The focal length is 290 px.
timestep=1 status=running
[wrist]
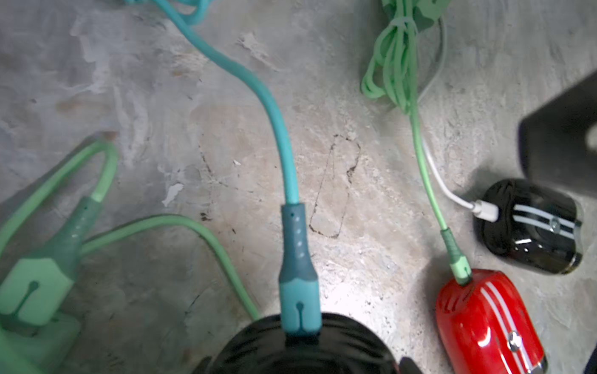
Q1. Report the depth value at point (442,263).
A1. 179 millimeters

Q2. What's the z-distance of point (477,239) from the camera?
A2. 193 millimeters

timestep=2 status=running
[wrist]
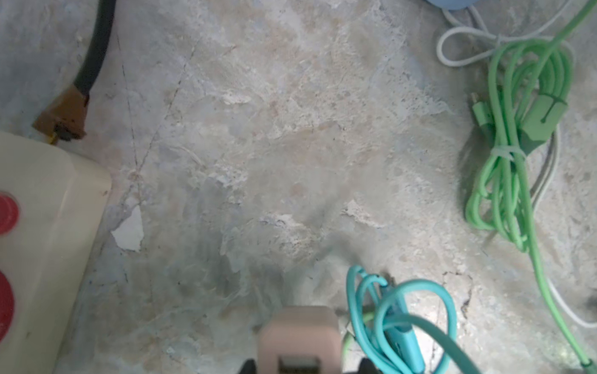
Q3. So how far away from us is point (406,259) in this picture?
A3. 157 millimeters

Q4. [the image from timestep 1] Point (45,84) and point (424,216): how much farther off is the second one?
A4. 61 millimeters

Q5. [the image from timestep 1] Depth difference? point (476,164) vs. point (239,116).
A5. 58 millimeters

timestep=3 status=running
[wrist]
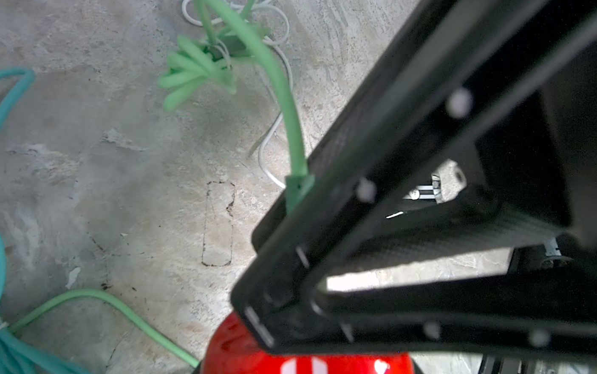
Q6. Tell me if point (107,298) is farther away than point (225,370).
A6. yep

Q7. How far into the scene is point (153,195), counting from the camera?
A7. 184 millimeters

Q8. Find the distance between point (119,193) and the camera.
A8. 179 millimeters

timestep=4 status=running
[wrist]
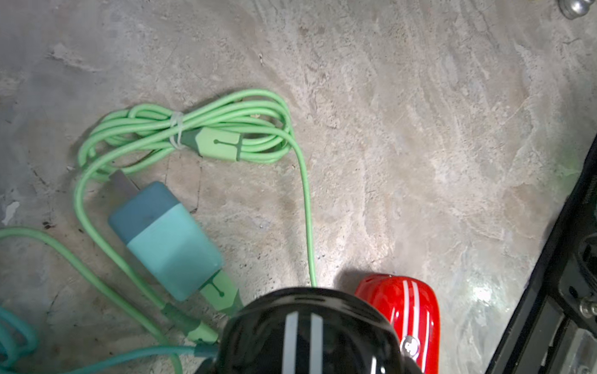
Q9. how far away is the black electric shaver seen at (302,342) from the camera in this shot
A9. 74 millimeters

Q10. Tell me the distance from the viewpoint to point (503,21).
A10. 258 millimeters

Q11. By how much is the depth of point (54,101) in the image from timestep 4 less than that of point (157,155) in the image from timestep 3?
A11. 37 millimeters

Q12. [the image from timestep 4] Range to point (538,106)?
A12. 253 millimeters

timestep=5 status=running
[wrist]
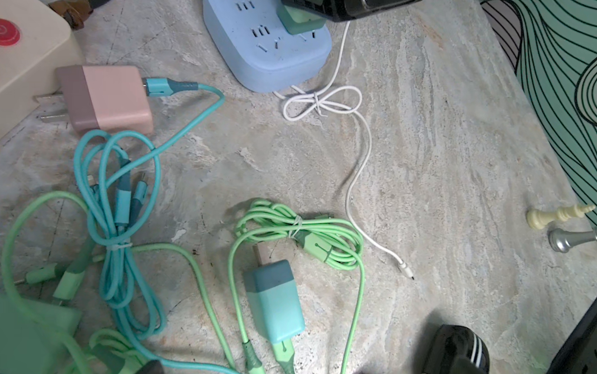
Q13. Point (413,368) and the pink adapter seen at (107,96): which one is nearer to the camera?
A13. the pink adapter seen at (107,96)

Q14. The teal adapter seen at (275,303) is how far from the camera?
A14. 179 millimeters

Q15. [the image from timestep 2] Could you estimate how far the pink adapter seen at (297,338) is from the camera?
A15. 75 millimeters

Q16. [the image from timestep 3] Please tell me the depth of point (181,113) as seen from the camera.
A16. 206 millimeters

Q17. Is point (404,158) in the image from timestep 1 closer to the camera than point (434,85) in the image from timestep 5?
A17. yep

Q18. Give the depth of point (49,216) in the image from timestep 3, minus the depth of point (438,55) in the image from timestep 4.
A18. -67 millimeters

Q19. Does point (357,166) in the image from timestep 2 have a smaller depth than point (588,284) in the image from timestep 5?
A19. yep

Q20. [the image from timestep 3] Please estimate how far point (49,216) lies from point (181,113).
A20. 95 millimeters

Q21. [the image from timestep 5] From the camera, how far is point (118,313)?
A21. 175 millimeters

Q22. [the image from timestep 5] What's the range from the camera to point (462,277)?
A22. 293 millimeters

